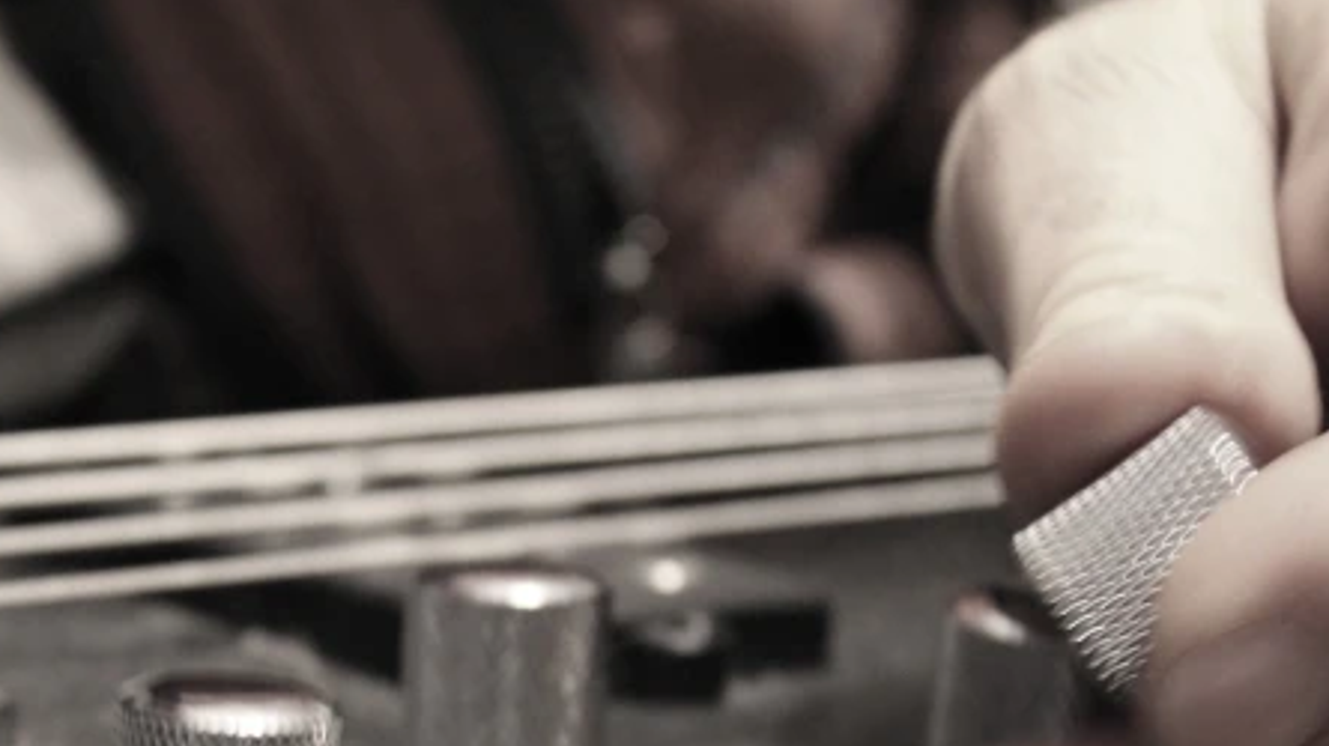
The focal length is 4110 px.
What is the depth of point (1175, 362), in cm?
30.8
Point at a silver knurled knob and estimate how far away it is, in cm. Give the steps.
Position in the image: (1130, 541)
Edges: (1070, 646), (1214, 416)
Span in pixels = sqrt((1214 - 1070)^2 + (646 - 416)^2) = 271 px
Real span ≈ 2.0 cm
Distance = focal length * real span / span in pixels = 4110 * 2.0 / 271 = 30.3 cm
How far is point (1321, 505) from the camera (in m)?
0.289
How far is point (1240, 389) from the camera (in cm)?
31.0
